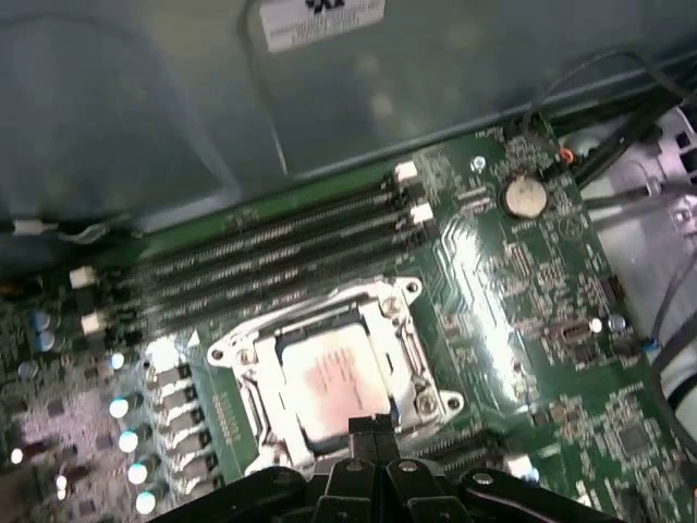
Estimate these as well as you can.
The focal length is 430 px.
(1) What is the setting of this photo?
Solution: It looks like the inside of a metal computer or server case.
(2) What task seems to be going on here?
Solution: The gripper seems to be working at the processor socket, perhaps to remove or fit the chip.
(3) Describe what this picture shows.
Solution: A black gripper reaches over a green circuit board with a processor in a metal-framed socket, dark memory slots, a round coin battery and cables around the edges.
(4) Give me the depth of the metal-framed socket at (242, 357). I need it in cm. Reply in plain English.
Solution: Relative to the camera, the metal-framed socket at (242, 357) sits at a depth of 19.3 cm.
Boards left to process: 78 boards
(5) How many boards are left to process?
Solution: 78 boards
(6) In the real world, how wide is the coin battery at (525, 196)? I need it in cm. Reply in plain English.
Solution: A grasp on the coin battery at (525, 196) requires a jaw opening of about 2.1 cm.
